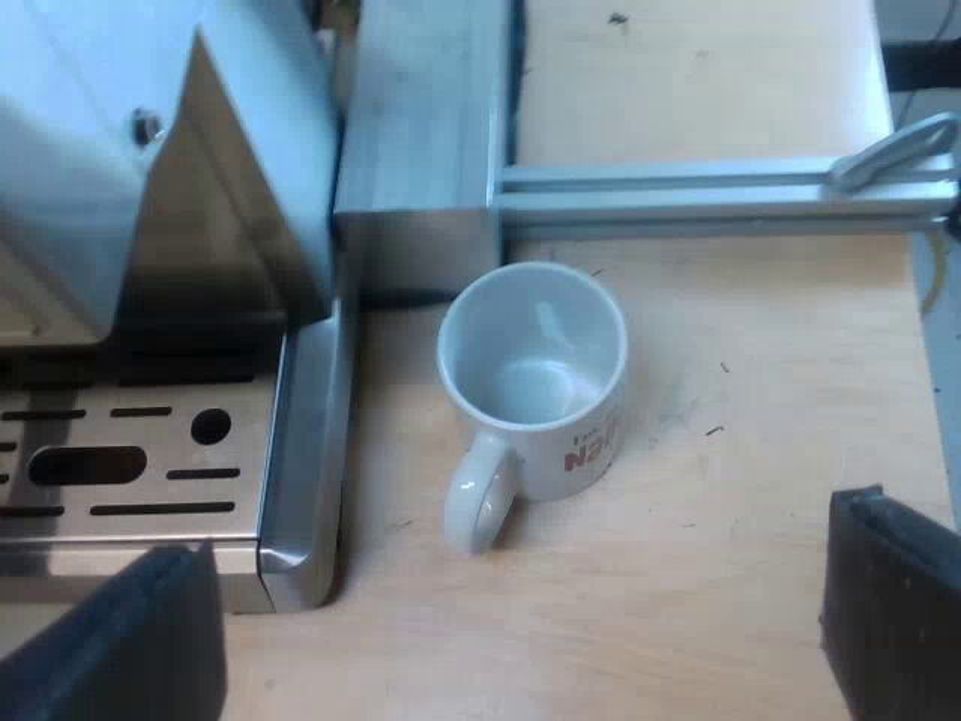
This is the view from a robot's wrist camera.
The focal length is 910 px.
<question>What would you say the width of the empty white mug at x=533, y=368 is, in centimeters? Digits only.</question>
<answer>7.2</answer>
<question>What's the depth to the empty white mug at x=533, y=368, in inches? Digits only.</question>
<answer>18.2</answer>
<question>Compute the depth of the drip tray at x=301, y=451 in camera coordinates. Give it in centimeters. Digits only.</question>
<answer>42.0</answer>
